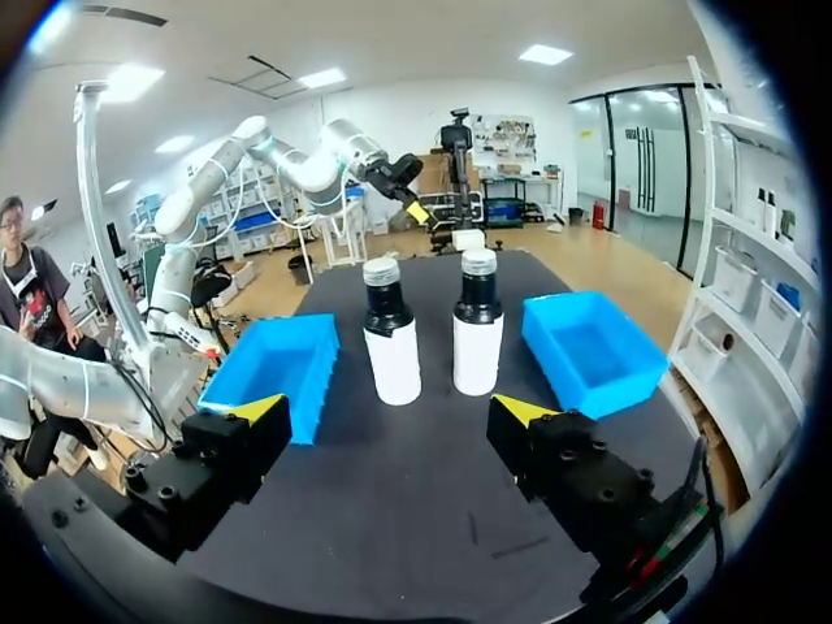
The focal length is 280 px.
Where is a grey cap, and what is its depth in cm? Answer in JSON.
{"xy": [382, 272], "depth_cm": 28.7}
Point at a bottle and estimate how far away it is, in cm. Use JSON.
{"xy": [388, 321], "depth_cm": 30.9}
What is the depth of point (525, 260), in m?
0.77
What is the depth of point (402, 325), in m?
0.31
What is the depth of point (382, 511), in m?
0.23
